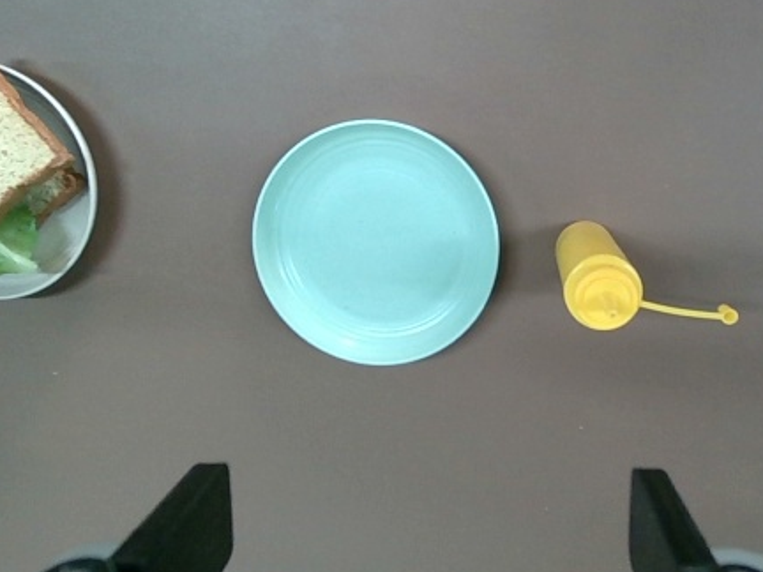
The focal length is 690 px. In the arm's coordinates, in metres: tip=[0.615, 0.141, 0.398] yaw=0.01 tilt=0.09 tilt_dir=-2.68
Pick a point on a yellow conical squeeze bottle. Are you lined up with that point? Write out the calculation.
Yellow conical squeeze bottle: pixel (601, 279)
Spot straight below the gripper: (504, 230)
Gap right in the image ≈ 0.063 m
Gap up in the image ≈ -0.007 m
Image right, in the arm's axes = (cos(yaw), sin(yaw)) = (cos(0.01), sin(0.01)) = (1.000, 0.010)
Image up, in the arm's axes = (-sin(yaw), cos(yaw)) = (-0.010, 1.000)
Move = gap right × image right + gap up × image up = 0.063 × (1.000, 0.010) + (-0.007) × (-0.010, 1.000) = (0.063, -0.006) m
New position = tip + move = (0.615, 0.141) + (0.063, -0.006) = (0.678, 0.135) m
Distance to move = √(0.063² + (-0.006)²) = 0.063 m
Lined up (within 0.02 m)? 0.063 ≥ 0.02, so no
